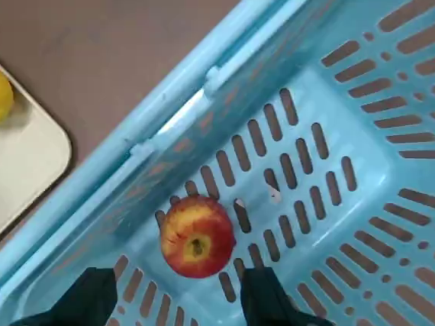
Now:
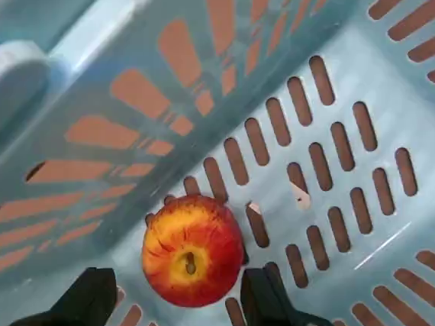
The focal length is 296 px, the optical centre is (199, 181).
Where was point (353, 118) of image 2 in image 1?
[311, 135]
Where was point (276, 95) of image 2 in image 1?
[255, 117]
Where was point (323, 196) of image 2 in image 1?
[290, 193]
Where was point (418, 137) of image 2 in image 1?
[357, 148]
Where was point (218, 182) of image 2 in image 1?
[212, 184]
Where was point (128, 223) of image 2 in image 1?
[142, 218]
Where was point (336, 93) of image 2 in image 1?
[299, 116]
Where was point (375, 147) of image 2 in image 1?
[327, 156]
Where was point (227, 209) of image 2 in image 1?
[220, 205]
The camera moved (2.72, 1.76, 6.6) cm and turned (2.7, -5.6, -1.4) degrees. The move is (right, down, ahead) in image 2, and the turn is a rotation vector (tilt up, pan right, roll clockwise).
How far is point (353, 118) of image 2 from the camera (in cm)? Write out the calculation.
Match in image 1: (311, 135)
Lens distortion: small
Corrected for the turn = (311, 135) rotated by (-2.7, 5.6, 1.4) degrees = (346, 151)
Disparity in y = 151 - 118 = 33 px
Pixels from centre = 151 - 181 = -30 px
Depth = (focal length × move down - pixels from centre × move ahead) / disparity = (296 × 1.76 - (-30) × 6.6) / 33 = (520.96 - (-198)) / 33 = 718.96 / 33 = 21.8 cm
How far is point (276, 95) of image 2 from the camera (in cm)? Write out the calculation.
Match in image 1: (255, 117)
Lens distortion: small
Corrected for the turn = (255, 117) rotated by (-2.7, 5.6, 1.4) degrees = (286, 132)
Disparity in y = 132 - 95 = 37 px
Pixels from centre = 132 - 181 = -49 px
Depth = (focal length × move down - pixels from centre × move ahead) / disparity = (296 × 1.76 - (-49) × 6.6) / 37 = (520.96 - (-323.4)) / 37 = 844.36 / 37 = 22.8 cm
